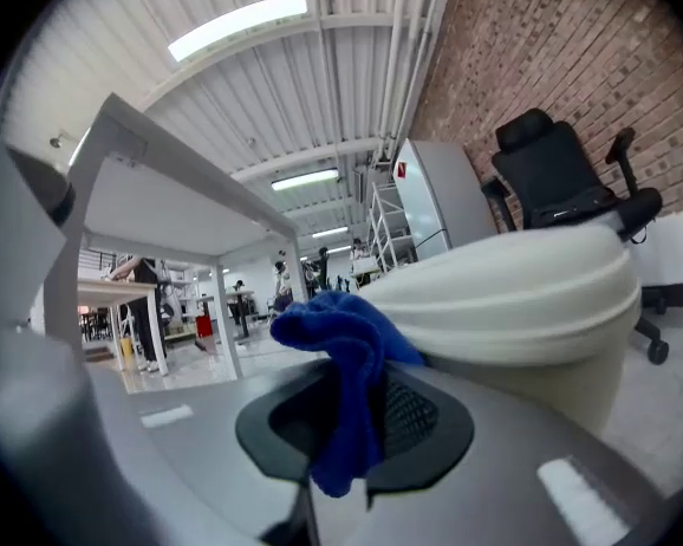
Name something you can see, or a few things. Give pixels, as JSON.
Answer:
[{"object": "cloth", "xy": [351, 363]}]

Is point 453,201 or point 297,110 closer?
point 453,201

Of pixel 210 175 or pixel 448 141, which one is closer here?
pixel 210 175

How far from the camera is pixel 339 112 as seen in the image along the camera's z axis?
6.637 ft

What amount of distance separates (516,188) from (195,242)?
1497mm

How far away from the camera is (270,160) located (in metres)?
2.645

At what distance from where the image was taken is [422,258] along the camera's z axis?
1.436 m

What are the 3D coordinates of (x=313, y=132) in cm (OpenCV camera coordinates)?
(-46.1, -210.9, 230.5)

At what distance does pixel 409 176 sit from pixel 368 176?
2.181 meters

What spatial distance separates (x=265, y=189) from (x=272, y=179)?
36.2 centimetres

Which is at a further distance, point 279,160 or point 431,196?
point 279,160

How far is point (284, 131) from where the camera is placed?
7.137 ft

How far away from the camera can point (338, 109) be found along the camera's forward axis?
1.962 m

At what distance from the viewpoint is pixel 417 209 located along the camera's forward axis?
1318mm

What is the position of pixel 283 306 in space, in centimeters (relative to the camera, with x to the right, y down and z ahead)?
(-84.5, 48.2, 251.8)

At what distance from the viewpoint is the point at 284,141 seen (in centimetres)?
235.3

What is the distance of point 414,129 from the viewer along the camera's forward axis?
6.297ft

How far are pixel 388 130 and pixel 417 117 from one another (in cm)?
48.0
